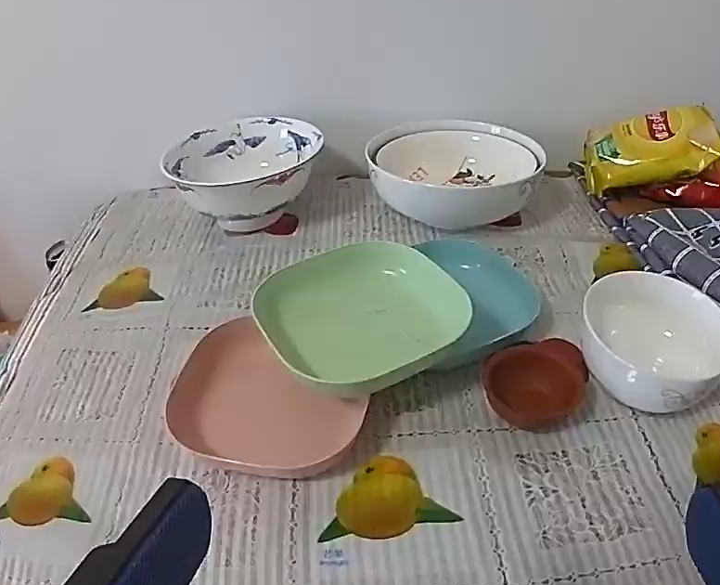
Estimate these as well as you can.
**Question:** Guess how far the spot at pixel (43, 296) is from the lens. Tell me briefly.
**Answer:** 54.9 cm or so.

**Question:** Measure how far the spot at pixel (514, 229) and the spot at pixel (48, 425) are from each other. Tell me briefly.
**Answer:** Approximately 49.0 cm.

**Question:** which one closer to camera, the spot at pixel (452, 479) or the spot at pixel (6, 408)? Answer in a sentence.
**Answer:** That would be the spot at pixel (452, 479).

